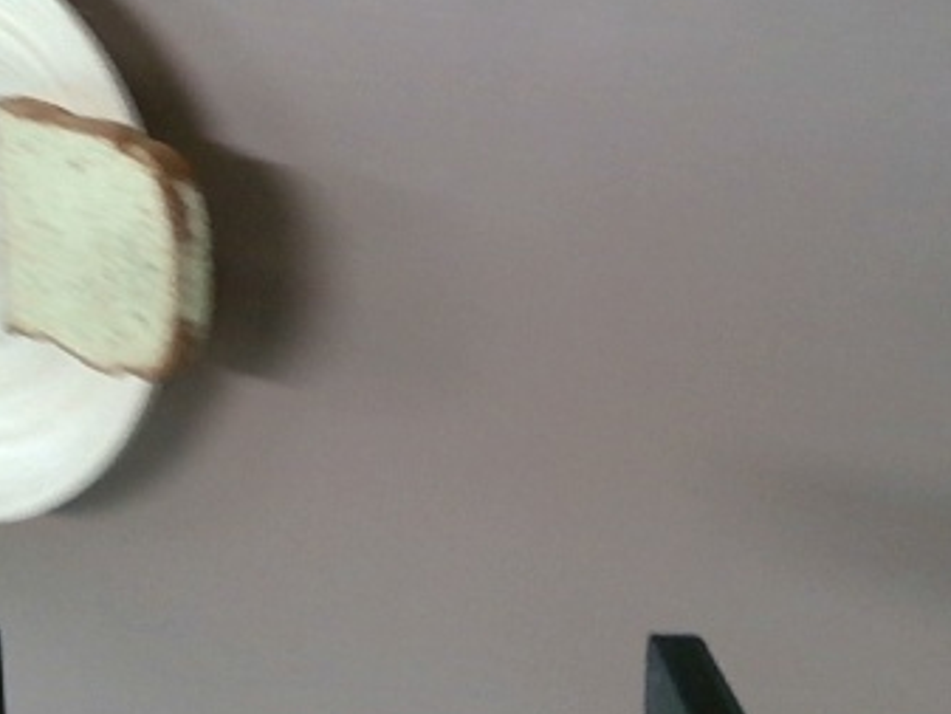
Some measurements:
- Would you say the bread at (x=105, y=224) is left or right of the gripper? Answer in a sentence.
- From the hand's current position, the bread at (x=105, y=224) is to the left.
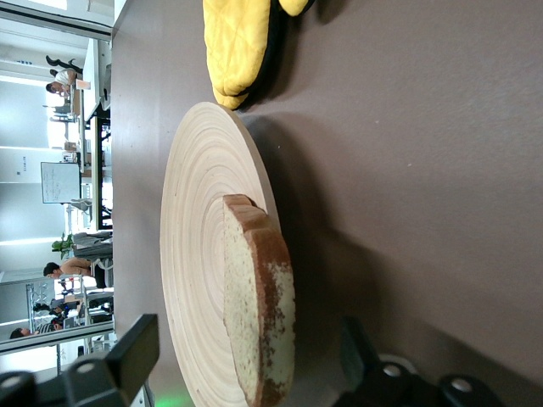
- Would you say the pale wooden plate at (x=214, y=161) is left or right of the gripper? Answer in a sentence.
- From the hand's current position, the pale wooden plate at (x=214, y=161) is to the left.
